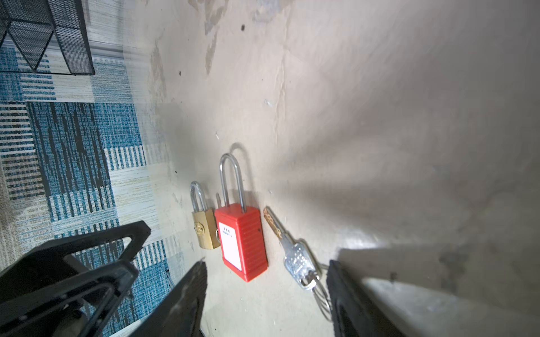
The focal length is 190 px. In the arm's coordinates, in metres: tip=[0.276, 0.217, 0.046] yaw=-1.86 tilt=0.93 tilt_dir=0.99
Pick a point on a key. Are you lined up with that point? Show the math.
Key: at (299, 263)
Going straight down, the gripper lands at: (304, 250)
Error right in the image: about -0.004 m
Error up in the image: about -0.012 m
Image right, in the arm's axes = (cos(yaw), sin(yaw)) = (cos(-1.86), sin(-1.86)) = (-0.285, -0.958)
Image up, in the arm's axes = (-sin(yaw), cos(yaw)) = (0.958, -0.285)
Move = error right * image right + error up * image up = -0.004 * (-0.285, -0.958) + (-0.012) * (0.958, -0.285) = (-0.010, 0.007) m
Target = tip + move = (0.276, 0.217) + (-0.010, 0.007) = (0.266, 0.224) m
Distance to move = sqrt((-0.010)^2 + 0.007^2) = 0.012 m
Lined up (within 0.02 m)? 0.012 < 0.02, so yes
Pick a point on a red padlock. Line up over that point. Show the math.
Red padlock: at (237, 218)
Going straight down, the gripper lands at: (304, 250)
Error right in the image: about -0.044 m
Error up in the image: about 0.007 m
Image right, in the arm's axes = (cos(yaw), sin(yaw)) = (cos(-1.86), sin(-1.86)) = (-0.285, -0.958)
Image up, in the arm's axes = (-sin(yaw), cos(yaw)) = (0.958, -0.285)
Move = error right * image right + error up * image up = -0.044 * (-0.285, -0.958) + 0.007 * (0.958, -0.285) = (0.019, 0.040) m
Target = tip + move = (0.276, 0.217) + (0.019, 0.040) = (0.295, 0.257) m
Distance to move = sqrt(0.019^2 + 0.040^2) = 0.044 m
Lined up already (within 0.02 m)? 0.044 >= 0.02, so no
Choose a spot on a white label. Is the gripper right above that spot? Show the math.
White label: at (227, 233)
Going straight down, the gripper lands at: (304, 250)
Error right in the image: about -0.058 m
Error up in the image: about -0.010 m, ignoring height (the point only appears above the landing spot because of the viewpoint)
Image right, in the arm's axes = (cos(yaw), sin(yaw)) = (cos(-1.86), sin(-1.86)) = (-0.285, -0.958)
Image up, in the arm's axes = (-sin(yaw), cos(yaw)) = (0.958, -0.285)
Move = error right * image right + error up * image up = -0.058 * (-0.285, -0.958) + (-0.010) * (0.958, -0.285) = (0.007, 0.058) m
Target = tip + move = (0.276, 0.217) + (0.007, 0.058) = (0.283, 0.275) m
Distance to move = sqrt(0.007^2 + 0.058^2) = 0.058 m
Lined up (within 0.02 m)? 0.058 >= 0.02, so no
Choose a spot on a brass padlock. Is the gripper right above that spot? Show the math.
Brass padlock: at (203, 216)
Going straight down, the gripper lands at: (304, 250)
Error right in the image: about -0.126 m
Error up in the image: about -0.027 m, ignoring height (the point only appears above the landing spot because of the viewpoint)
Image right, in the arm's axes = (cos(yaw), sin(yaw)) = (cos(-1.86), sin(-1.86)) = (-0.285, -0.958)
Image up, in the arm's axes = (-sin(yaw), cos(yaw)) = (0.958, -0.285)
Move = error right * image right + error up * image up = -0.126 * (-0.285, -0.958) + (-0.027) * (0.958, -0.285) = (0.010, 0.128) m
Target = tip + move = (0.276, 0.217) + (0.010, 0.128) = (0.286, 0.345) m
Distance to move = sqrt(0.010^2 + 0.128^2) = 0.128 m
Lined up (within 0.02 m)? 0.128 >= 0.02, so no
